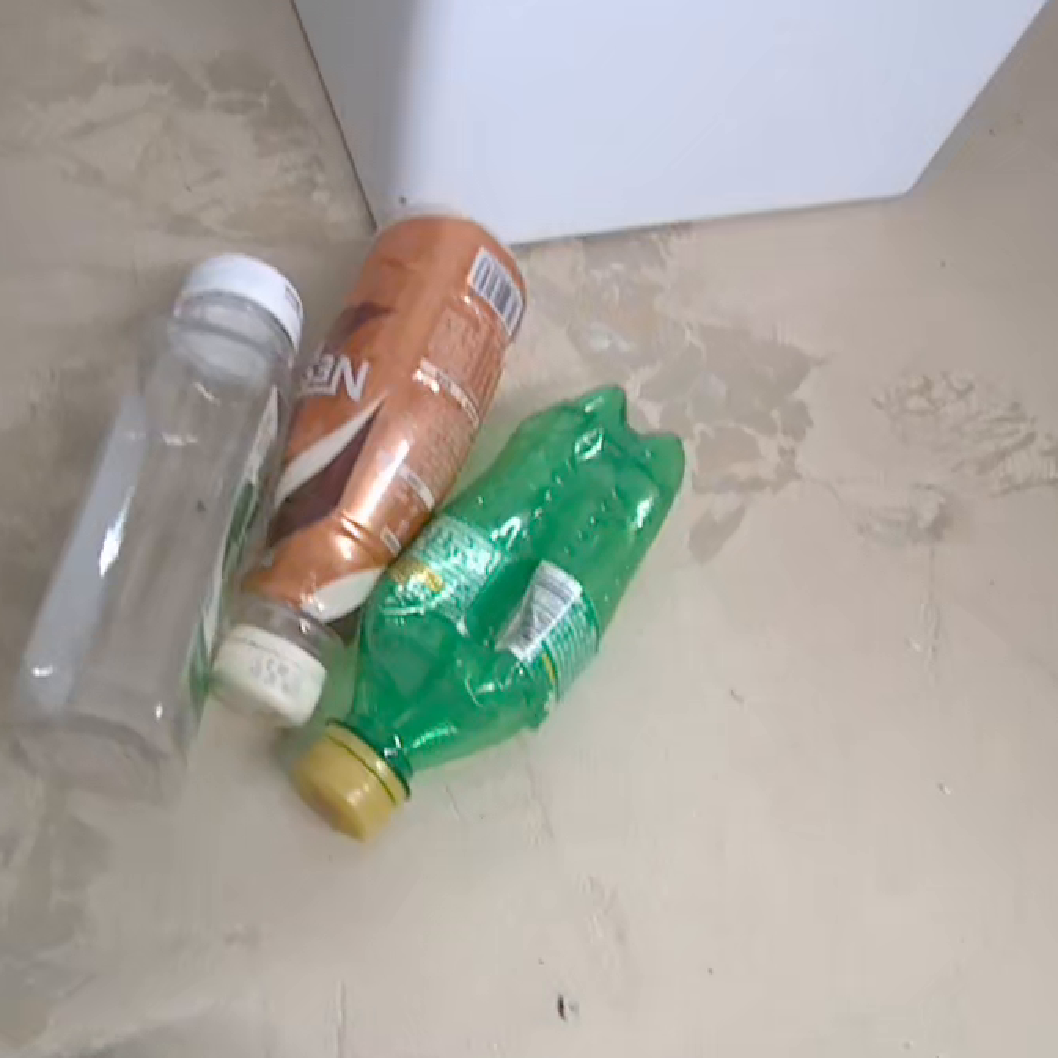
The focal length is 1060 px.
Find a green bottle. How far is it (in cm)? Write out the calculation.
Position in the image: (495, 598)
Edge pixels: (321, 812), (646, 434)
Size in the image = √((646 − 321)² + (812 − 434)²) = 499 px
Real size ≈ 15.3 cm
Depth = focal length × real size / size in the image = 1060 × 15.3 / 499 = 32.5 cm
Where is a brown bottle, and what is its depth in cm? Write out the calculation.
Position in the image: (401, 381)
Edge pixels: (246, 703), (476, 224)
Size in the image = √((476 − 246)² + (703 − 224)²) = 531 px
Real size ≈ 16.1 cm
Depth = focal length × real size / size in the image = 1060 × 16.1 / 531 = 32.1 cm
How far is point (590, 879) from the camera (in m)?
0.33
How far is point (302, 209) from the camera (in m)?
0.42
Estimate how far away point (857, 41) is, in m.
0.40
